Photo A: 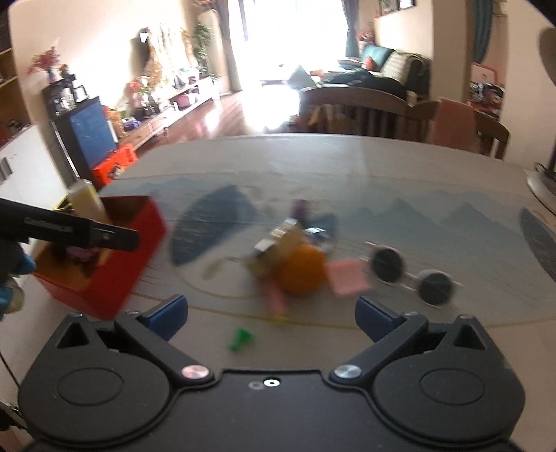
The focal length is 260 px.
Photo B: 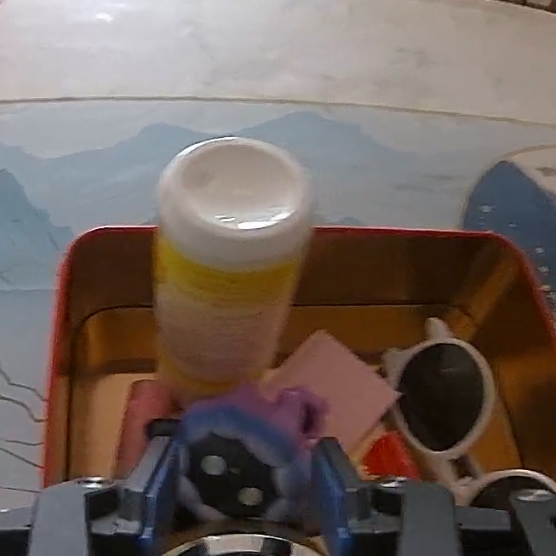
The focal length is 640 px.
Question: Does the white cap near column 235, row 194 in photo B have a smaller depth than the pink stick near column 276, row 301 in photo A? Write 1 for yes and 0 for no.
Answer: 1

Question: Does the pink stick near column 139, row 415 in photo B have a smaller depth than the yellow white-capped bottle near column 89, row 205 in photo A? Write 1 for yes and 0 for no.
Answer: 1

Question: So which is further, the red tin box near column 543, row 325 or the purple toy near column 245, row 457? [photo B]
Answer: The red tin box

